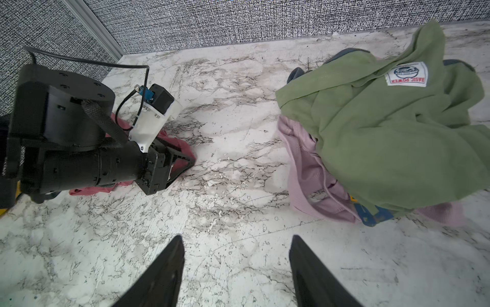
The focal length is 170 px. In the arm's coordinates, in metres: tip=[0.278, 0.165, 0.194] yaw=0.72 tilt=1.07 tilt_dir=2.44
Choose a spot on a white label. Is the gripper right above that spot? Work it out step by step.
White label: at (411, 74)
Where the gripper would land: (271, 259)
Gap right in the picture ≈ 0.197 m
Gap up in the picture ≈ 0.169 m
Picture right, in the arm's axes = (cos(yaw), sin(yaw)) = (cos(0.72), sin(0.72)) = (0.752, 0.659)
Picture up, in the arm's axes = (-sin(yaw), cos(yaw)) = (-0.659, 0.752)
Move = gap right · picture right + gap up · picture up = 0.197 · (0.752, 0.659) + 0.169 · (-0.659, 0.752) = (0.037, 0.257) m
Goal = tip + move = (0.278, 0.165) + (0.037, 0.257) = (0.315, 0.422) m
Distance to move = √(0.037² + 0.257²) = 0.260 m
Lined up (within 0.02 m)? 0.260 ≥ 0.02, so no
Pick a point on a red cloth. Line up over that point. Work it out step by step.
Red cloth: at (174, 141)
Where the gripper would land: (271, 259)
Gap right in the picture ≈ -0.166 m
Gap up in the picture ≈ 0.192 m
Picture right, in the arm's axes = (cos(yaw), sin(yaw)) = (cos(0.72), sin(0.72)) = (0.752, 0.659)
Picture up, in the arm's axes = (-sin(yaw), cos(yaw)) = (-0.659, 0.752)
Move = gap right · picture right + gap up · picture up = -0.166 · (0.752, 0.659) + 0.192 · (-0.659, 0.752) = (-0.251, 0.035) m
Goal = tip + move = (0.278, 0.165) + (-0.251, 0.035) = (0.027, 0.200) m
Distance to move = √((-0.251)² + 0.035²) = 0.253 m
Lined up already (within 0.02 m)? 0.253 ≥ 0.02, so no
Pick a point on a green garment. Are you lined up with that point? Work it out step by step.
Green garment: at (400, 147)
Where the gripper would land: (271, 259)
Gap right in the picture ≈ 0.146 m
Gap up in the picture ≈ 0.080 m
Picture right, in the arm's axes = (cos(yaw), sin(yaw)) = (cos(0.72), sin(0.72)) = (0.752, 0.659)
Picture up, in the arm's axes = (-sin(yaw), cos(yaw)) = (-0.659, 0.752)
Move = gap right · picture right + gap up · picture up = 0.146 · (0.752, 0.659) + 0.080 · (-0.659, 0.752) = (0.057, 0.156) m
Goal = tip + move = (0.278, 0.165) + (0.057, 0.156) = (0.335, 0.321) m
Distance to move = √(0.057² + 0.156²) = 0.166 m
Lined up (within 0.02 m)? 0.166 ≥ 0.02, so no
